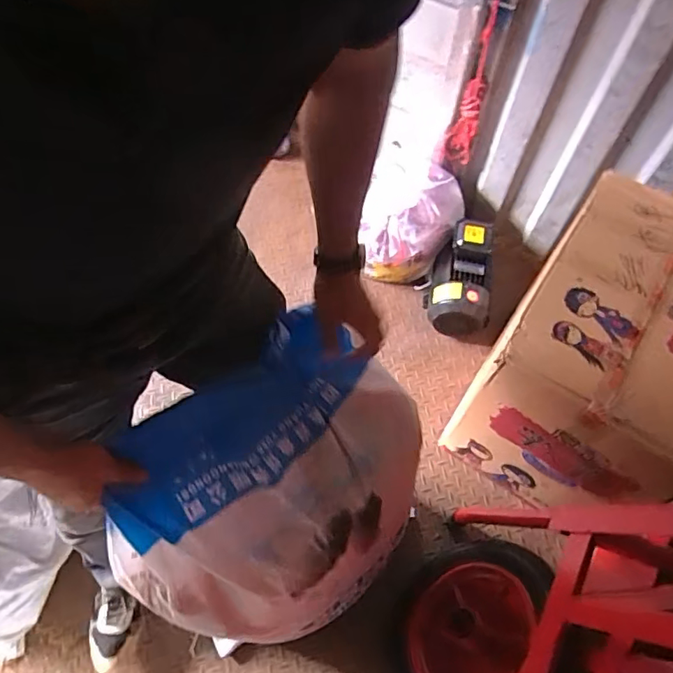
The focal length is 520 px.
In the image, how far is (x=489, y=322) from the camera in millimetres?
1442

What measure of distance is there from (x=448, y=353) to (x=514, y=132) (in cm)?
62.1

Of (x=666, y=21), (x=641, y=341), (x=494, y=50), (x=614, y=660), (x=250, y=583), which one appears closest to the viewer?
(x=250, y=583)

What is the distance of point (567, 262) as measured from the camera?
1.001m

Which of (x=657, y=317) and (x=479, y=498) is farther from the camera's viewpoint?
(x=479, y=498)

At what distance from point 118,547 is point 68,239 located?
1.358 feet

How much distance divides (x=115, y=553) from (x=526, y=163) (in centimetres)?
137.1

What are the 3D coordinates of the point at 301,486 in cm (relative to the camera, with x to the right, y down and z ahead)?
(-4.7, 20.4, 70.3)

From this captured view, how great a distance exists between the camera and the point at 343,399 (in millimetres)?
751

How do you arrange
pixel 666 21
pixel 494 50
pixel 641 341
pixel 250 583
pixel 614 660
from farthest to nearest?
1. pixel 494 50
2. pixel 666 21
3. pixel 641 341
4. pixel 614 660
5. pixel 250 583

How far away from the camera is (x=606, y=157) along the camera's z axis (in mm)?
1287

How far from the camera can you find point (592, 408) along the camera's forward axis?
0.856 metres

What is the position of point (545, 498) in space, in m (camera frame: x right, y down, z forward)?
(0.472, 0.366, 1.159)

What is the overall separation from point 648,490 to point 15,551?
49.01 inches

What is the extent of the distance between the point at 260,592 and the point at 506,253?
123.8cm

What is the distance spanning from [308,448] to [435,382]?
0.801 meters

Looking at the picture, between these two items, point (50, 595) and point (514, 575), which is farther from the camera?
point (50, 595)

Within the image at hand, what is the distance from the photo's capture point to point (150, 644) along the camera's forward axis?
1121 mm

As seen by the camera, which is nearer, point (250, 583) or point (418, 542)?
point (250, 583)

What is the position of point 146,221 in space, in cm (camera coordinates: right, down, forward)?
(-14.6, -8.8, 40.3)

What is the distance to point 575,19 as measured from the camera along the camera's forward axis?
1.119 m

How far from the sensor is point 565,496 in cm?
109.8

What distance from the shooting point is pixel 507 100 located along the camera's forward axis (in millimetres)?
1340
